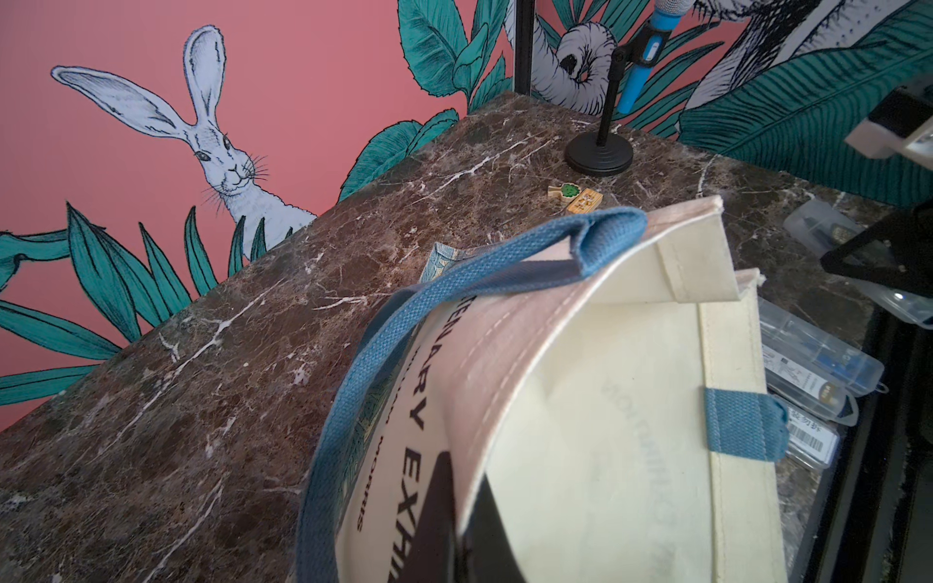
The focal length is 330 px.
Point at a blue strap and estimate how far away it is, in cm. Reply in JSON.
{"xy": [746, 418], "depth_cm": 19.2}
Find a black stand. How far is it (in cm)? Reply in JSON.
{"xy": [597, 154], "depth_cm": 59.5}
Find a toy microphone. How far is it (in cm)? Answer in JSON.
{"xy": [649, 41], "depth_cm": 46.5}
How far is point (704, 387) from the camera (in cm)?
19.8
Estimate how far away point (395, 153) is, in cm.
67.0
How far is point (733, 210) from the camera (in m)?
0.50
